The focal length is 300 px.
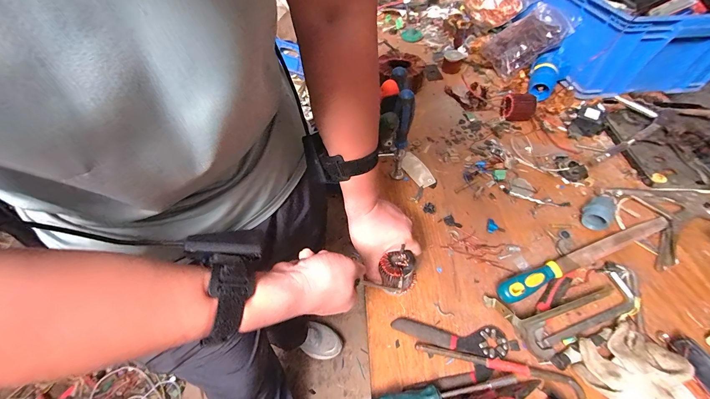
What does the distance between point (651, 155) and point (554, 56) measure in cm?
32.2

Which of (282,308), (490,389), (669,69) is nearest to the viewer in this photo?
(282,308)

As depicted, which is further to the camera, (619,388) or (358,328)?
(358,328)

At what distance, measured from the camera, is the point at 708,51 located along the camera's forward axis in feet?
2.186

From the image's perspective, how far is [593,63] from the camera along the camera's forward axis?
695 millimetres

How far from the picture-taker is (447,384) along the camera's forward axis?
14.70 inches

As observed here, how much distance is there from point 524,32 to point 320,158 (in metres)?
0.720

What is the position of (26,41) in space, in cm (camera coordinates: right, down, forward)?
(-15.4, -7.4, 14.0)

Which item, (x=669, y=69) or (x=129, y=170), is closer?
(x=129, y=170)

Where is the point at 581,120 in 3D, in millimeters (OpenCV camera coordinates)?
(501, -175, 660)

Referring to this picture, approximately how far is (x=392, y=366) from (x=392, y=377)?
0.012 metres

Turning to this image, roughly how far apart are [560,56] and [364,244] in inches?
29.20

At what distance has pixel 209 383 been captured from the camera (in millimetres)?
502

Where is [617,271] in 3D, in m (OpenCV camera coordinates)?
(0.406, 0.111, 0.461)

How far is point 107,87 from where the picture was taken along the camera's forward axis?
0.168 meters

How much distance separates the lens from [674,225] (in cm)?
51.3

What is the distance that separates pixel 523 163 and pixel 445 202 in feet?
0.672

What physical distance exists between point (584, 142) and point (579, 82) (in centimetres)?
19.2

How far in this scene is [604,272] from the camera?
46.7 cm

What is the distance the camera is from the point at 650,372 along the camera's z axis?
36.6 cm

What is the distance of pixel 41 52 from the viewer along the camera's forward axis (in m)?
0.145

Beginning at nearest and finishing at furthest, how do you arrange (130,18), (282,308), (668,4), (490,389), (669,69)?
(130,18) → (282,308) → (490,389) → (668,4) → (669,69)

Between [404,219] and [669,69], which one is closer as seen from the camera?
[404,219]
